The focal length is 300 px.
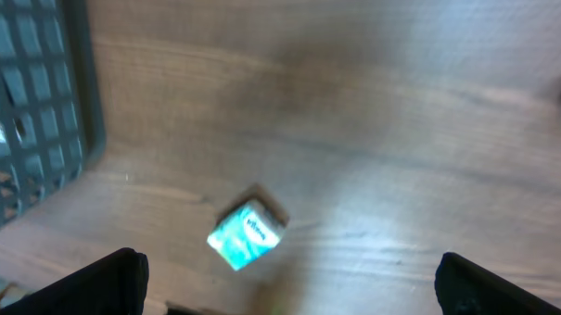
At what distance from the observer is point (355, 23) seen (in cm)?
24.6

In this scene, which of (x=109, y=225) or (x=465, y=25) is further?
(x=109, y=225)

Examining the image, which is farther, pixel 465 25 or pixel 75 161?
pixel 75 161

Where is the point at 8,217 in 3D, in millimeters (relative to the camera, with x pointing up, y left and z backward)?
(-50, 225, -252)

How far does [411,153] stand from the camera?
27.2 cm

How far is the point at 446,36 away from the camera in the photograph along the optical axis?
23.2 cm

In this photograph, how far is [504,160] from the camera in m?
0.253

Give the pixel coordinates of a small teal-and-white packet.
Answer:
(248, 235)

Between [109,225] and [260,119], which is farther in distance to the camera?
[109,225]

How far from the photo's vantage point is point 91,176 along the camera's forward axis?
1.263 ft

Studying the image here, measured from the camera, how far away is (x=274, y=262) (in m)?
0.361

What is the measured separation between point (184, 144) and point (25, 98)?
0.449 feet

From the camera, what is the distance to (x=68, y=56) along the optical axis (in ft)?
0.897

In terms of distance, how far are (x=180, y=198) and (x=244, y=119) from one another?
0.437ft

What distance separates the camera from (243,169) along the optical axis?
324 millimetres

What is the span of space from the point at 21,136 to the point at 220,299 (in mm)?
297

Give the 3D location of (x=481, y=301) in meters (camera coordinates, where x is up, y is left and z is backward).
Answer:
(-0.036, -0.050, -0.073)

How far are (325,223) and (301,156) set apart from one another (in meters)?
0.081
